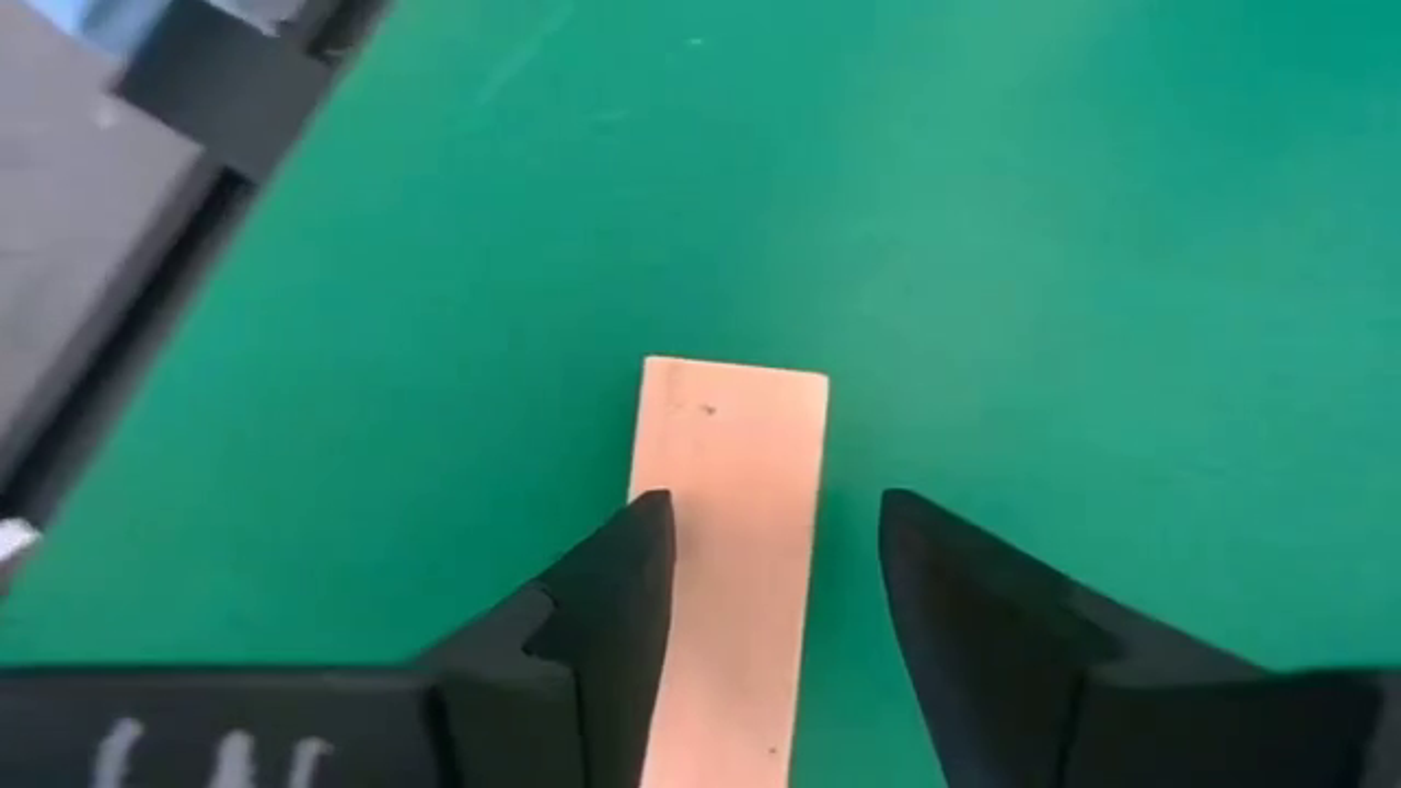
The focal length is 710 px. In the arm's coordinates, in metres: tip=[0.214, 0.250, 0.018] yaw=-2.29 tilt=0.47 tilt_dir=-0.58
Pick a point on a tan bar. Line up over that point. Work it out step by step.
Tan bar: at (734, 546)
Going straight down, the gripper lands at: (770, 519)
Error right in the image ≈ -0.005 m
Error up in the image ≈ -0.003 m
Image right, in the arm's axes = (cos(yaw), sin(yaw)) = (cos(-2.29), sin(-2.29)) = (-0.659, -0.752)
Image up, in the arm's axes = (-sin(yaw), cos(yaw)) = (0.752, -0.659)
Move = error right × image right + error up × image up = -0.005 × (-0.659, -0.752) + (-0.003) × (0.752, -0.659) = (0.001, 0.006) m
New position = tip + move = (0.214, 0.250) + (0.001, 0.006) = (0.215, 0.256) m
Distance to move = √(0.001² + 0.006²) = 0.006 m
Lined up before moving (within 0.02 m)? 0.006 < 0.02, so yes
